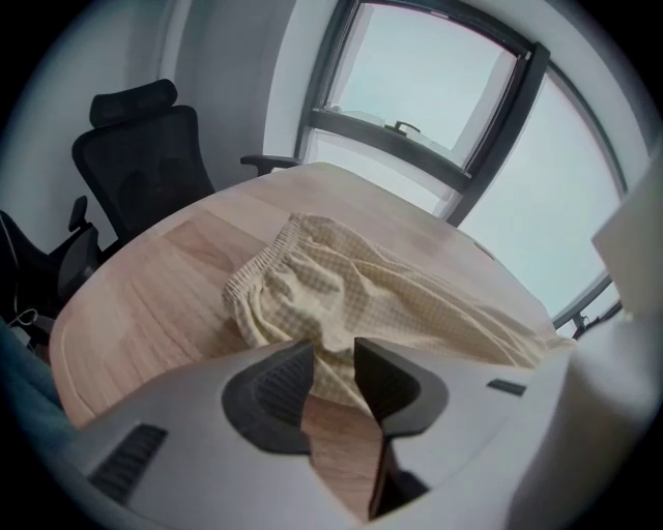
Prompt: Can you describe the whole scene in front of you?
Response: A pale yellow checked garment with a gathered waistband lies crumpled on a rounded wooden table, just beyond my gripper's black jaws. A black mesh office chair with a headrest stands behind the table to the left. Large dark-framed windows let in light on the right.

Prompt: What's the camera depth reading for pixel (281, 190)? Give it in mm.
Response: 285

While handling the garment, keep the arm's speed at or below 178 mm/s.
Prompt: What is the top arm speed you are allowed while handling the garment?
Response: The top arm speed I am allowed is 178 mm/s.

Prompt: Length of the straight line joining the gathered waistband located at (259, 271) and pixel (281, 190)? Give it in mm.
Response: 223

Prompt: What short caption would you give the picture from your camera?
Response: Checked garment on a wooden table

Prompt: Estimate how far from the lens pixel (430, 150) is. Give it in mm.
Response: 568

